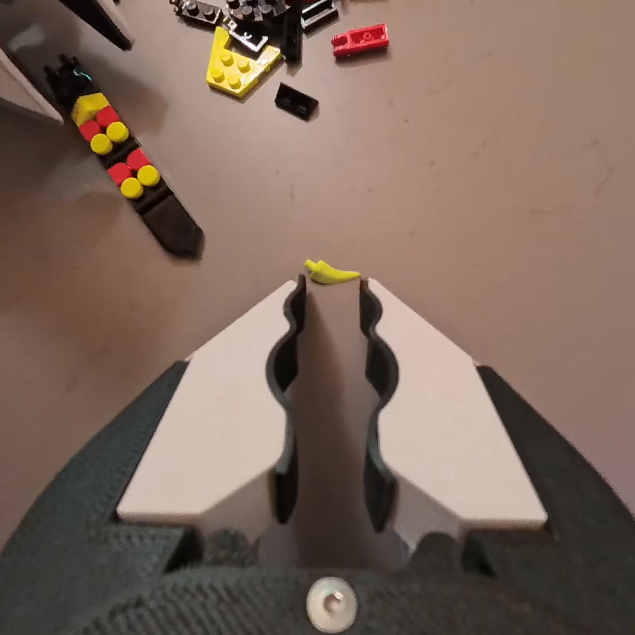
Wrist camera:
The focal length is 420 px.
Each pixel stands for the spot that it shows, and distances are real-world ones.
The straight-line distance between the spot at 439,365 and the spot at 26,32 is 236 millimetres.
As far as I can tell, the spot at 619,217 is 146 millimetres from the camera.
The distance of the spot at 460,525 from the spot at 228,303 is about 122 millimetres.
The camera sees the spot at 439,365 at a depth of 92 millimetres.
